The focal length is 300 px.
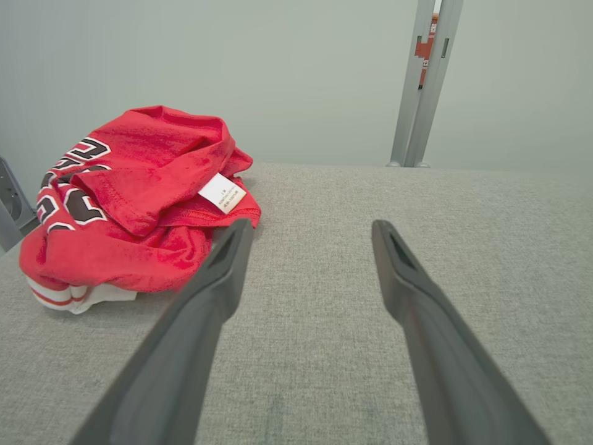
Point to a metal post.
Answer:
(428, 88)

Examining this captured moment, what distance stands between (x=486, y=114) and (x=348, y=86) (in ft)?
1.00

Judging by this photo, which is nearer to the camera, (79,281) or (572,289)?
(79,281)

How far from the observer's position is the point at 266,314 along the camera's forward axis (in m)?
0.20

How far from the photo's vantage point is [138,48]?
574mm

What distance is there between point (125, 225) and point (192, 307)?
0.18 m

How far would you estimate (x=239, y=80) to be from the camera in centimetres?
60.4

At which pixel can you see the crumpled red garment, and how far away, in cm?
[136, 203], 23.6 cm

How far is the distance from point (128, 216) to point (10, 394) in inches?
4.86

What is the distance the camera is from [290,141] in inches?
26.57

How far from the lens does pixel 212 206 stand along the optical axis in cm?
25.8

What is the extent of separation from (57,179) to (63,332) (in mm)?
116

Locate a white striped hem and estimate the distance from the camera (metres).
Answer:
[68, 295], 0.189 metres

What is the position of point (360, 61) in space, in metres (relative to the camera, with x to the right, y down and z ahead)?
(0.125, -0.316, 0.576)

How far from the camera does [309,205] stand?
11.96 inches

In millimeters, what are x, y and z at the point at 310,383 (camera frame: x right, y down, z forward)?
(8, 88, 166)

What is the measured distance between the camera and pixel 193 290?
77 millimetres

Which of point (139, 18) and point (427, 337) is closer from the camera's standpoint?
point (427, 337)

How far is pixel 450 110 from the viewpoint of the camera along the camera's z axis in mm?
622

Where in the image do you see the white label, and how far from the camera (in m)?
(222, 193), 0.256 m

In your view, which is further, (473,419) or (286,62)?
(286,62)
